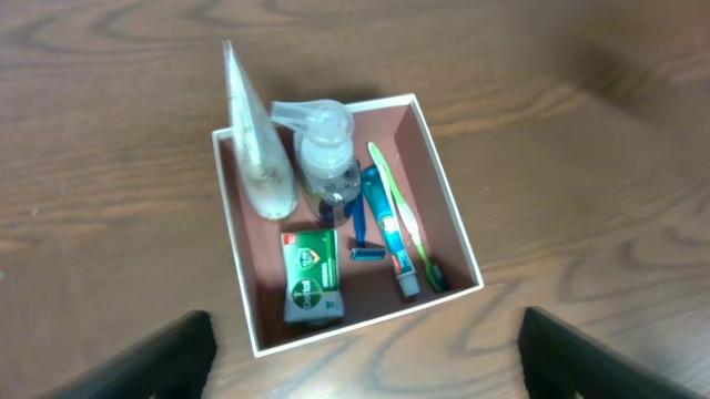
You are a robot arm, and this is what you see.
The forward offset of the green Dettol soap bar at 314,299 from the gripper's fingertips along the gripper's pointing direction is 19.0 cm.
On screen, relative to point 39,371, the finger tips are higher.
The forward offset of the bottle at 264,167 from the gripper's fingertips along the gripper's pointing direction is 14.4 cm.
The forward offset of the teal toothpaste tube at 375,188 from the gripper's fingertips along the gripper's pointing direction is 28.5 cm.
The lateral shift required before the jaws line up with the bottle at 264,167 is 5.9 cm left.
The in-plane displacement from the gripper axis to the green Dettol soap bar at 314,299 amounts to 4.0 cm left and 15.9 cm down.
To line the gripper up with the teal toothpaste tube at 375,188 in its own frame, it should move 1.9 cm right and 8.9 cm down.
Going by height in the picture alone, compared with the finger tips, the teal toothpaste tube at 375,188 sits higher.
